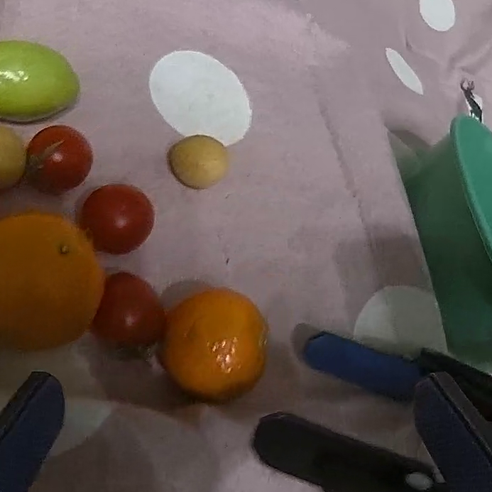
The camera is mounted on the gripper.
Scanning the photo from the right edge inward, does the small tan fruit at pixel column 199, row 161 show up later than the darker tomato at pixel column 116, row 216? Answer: No
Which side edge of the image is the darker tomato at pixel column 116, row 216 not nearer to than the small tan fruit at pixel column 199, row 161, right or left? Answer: Right
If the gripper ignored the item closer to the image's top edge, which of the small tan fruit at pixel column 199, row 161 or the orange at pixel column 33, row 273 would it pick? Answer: The orange
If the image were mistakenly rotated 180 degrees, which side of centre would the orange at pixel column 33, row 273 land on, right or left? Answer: Right
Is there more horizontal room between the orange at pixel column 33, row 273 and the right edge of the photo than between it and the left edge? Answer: Yes
